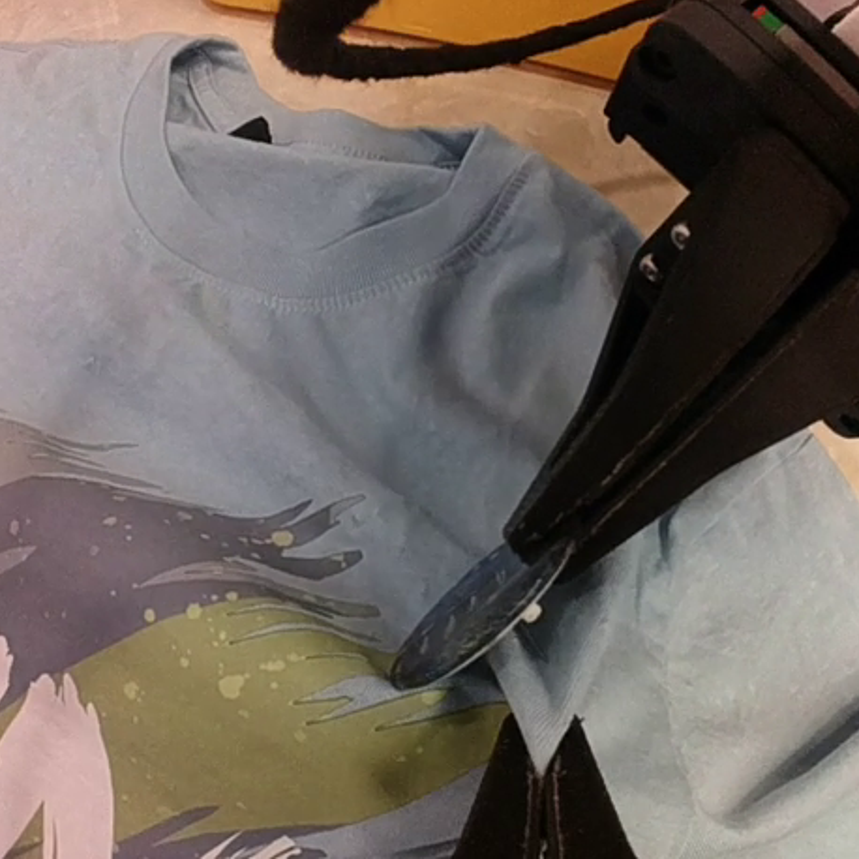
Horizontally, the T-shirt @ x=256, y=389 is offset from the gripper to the left.
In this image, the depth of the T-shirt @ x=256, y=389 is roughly 7 in.
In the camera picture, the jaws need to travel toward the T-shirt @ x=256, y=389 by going up.
